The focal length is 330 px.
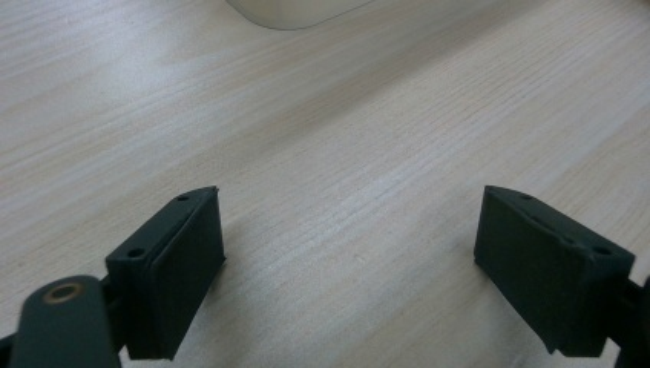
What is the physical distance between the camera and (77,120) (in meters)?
0.133

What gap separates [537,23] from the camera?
0.541 ft

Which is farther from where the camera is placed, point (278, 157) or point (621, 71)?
point (621, 71)

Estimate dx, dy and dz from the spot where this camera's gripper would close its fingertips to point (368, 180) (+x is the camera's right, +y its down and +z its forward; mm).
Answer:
(6, -9, 9)

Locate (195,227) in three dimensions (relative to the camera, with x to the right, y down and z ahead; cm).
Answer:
(-3.0, 1.0, 7.6)

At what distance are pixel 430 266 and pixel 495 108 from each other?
0.077 metres

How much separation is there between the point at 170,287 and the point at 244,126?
0.263ft

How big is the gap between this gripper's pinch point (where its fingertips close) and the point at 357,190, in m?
0.009

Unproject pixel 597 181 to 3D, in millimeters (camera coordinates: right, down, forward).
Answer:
(103, -1, 124)

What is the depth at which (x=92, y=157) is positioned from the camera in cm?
12.5

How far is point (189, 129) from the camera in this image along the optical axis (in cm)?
13.2

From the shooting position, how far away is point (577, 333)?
2.47 inches

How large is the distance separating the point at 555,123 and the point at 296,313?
128 mm

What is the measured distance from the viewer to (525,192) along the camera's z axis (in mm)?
122

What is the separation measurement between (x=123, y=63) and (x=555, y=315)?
0.178 metres

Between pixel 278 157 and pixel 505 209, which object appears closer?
pixel 505 209

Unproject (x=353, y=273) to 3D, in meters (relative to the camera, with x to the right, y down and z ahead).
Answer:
(0.009, 0.029, 0.107)

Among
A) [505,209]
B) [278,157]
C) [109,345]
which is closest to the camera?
[109,345]

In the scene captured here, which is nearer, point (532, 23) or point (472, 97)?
point (472, 97)

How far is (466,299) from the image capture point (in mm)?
104

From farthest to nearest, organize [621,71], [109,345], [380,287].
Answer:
[621,71], [380,287], [109,345]

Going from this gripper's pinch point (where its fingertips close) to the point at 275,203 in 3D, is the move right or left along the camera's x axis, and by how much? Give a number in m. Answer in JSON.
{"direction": "left", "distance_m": 0.027}

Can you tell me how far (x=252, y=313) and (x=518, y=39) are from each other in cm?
17.0

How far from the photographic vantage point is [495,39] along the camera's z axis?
0.159 m

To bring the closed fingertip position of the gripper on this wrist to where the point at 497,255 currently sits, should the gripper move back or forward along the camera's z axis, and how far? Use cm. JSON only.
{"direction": "back", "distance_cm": 3.0}

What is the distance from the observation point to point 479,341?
99 millimetres

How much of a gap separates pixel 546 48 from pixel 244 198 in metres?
0.156
